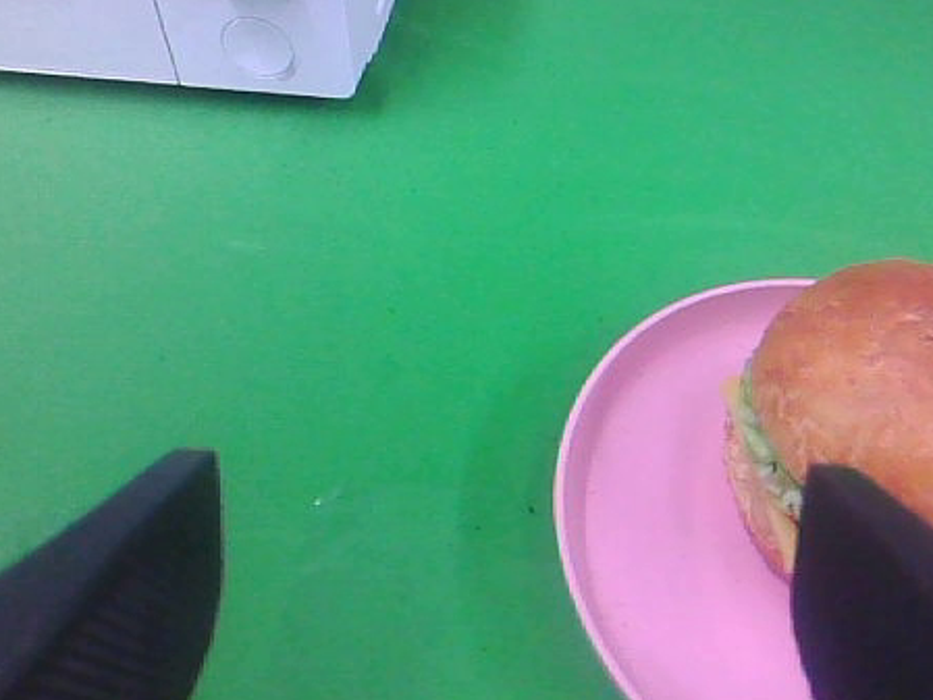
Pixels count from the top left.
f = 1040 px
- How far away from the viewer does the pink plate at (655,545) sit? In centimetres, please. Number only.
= 37.2
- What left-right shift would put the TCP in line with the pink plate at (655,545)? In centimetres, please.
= 4.8 right
